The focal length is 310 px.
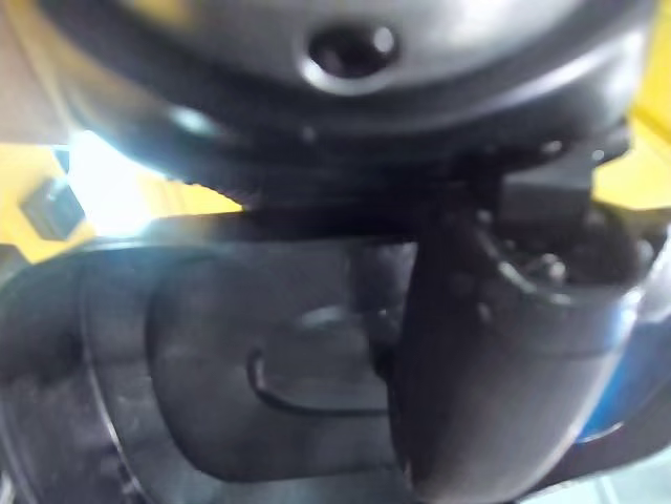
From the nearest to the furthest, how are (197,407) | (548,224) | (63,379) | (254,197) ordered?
(548,224)
(254,197)
(63,379)
(197,407)

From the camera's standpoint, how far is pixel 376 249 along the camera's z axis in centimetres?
7.2

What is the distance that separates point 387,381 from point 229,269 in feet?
0.20

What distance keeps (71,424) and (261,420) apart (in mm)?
61

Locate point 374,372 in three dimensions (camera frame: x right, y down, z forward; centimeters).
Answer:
(0.9, 3.6, 11.0)

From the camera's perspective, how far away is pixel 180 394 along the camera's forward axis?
121 mm

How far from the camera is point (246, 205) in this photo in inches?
2.79

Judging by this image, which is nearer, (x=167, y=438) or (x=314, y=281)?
(x=314, y=281)

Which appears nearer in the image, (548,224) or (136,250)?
(548,224)

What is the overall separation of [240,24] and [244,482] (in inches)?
6.80

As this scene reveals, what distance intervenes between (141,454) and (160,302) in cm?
7.6

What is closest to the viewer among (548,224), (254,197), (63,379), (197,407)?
(548,224)

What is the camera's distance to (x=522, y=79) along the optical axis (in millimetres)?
42

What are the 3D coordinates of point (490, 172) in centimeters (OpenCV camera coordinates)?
(2.1, -1.4, 4.6)

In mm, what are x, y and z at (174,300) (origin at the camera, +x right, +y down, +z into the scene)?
(-54, 10, 96)

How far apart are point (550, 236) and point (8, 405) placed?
11.7cm

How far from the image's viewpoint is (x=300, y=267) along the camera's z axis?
8.0 centimetres

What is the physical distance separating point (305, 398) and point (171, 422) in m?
0.06

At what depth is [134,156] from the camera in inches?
2.22

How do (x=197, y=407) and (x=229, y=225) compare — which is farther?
(x=197, y=407)

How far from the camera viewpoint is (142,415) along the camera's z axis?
4.78 inches

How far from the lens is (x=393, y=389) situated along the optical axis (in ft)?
0.23

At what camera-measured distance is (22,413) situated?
7.4 centimetres
